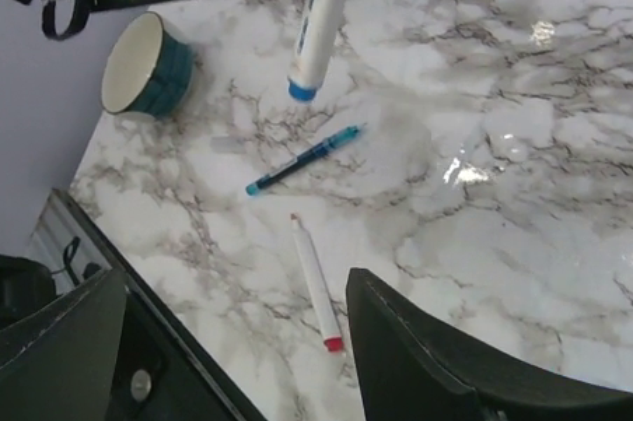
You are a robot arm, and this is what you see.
**If an ultrasonic sensor beside the lens pinged both, which echo would return last: the blue-barrelled pen at (338,140) or the small blue cap at (300,94)?**
the blue-barrelled pen

**Moving straight at a fixed speed, which of the small blue cap at (300,94) or the blue-barrelled pen at (338,140) would take the camera fewer seconds to touch?**
the small blue cap

